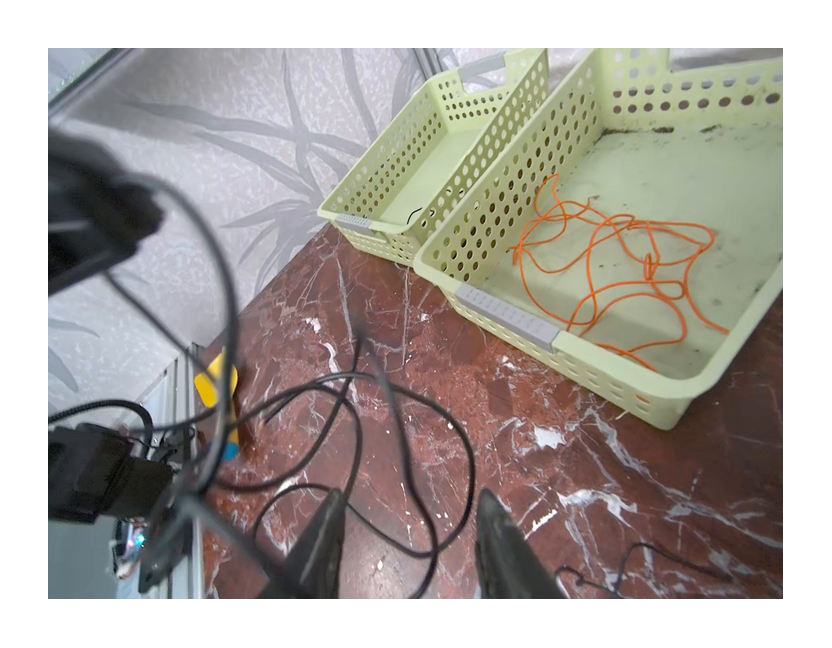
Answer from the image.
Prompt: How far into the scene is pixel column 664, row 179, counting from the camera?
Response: About 0.293 metres.

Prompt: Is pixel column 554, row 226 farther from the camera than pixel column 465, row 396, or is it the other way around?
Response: Pixel column 554, row 226.

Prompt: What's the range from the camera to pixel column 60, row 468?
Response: About 0.297 metres.

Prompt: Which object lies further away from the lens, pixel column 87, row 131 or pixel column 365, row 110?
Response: Pixel column 365, row 110.

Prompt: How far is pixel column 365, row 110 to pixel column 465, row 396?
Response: About 0.600 metres.

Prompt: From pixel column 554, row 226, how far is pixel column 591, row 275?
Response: About 0.076 metres.

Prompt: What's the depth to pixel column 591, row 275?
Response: About 0.278 metres.

